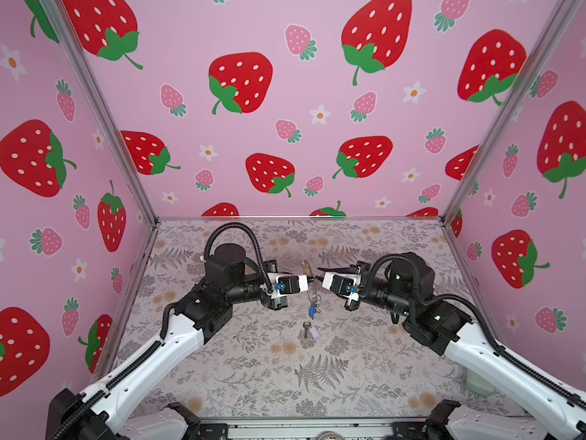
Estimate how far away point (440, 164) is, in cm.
109.0
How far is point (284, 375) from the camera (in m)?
0.860
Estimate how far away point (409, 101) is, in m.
0.927
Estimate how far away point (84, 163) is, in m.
0.818
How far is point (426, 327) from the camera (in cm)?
53.3
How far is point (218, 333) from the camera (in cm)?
93.7
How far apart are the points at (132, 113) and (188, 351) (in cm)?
78.5
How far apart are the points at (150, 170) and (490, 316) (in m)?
1.267
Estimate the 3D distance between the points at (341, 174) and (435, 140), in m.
0.323
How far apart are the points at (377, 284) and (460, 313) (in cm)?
14.6
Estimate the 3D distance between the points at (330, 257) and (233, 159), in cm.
48.9
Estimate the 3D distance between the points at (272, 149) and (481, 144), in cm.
69.4
